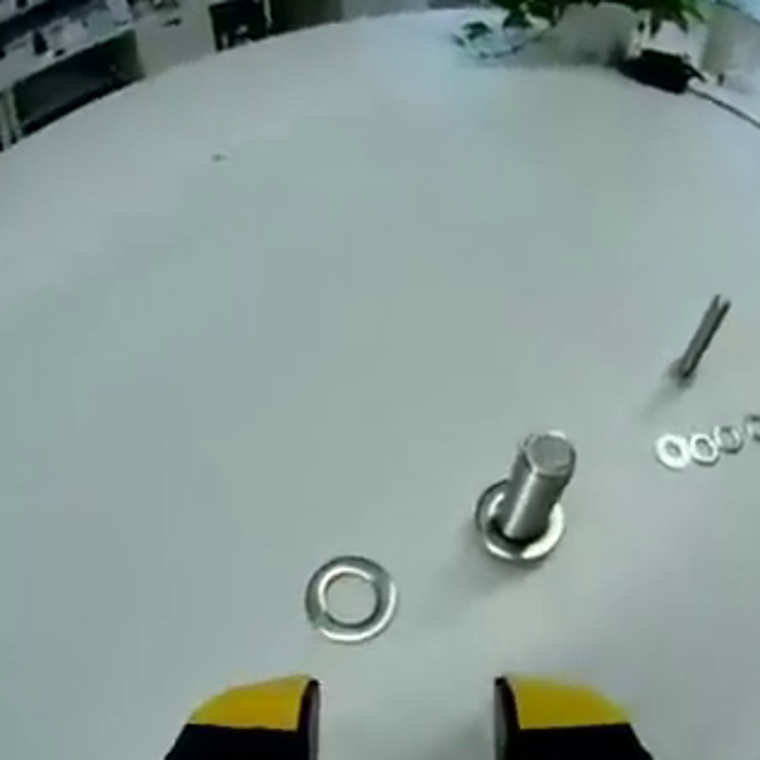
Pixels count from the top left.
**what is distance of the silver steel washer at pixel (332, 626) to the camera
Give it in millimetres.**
194 millimetres

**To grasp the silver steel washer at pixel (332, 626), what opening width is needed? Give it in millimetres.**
37 millimetres

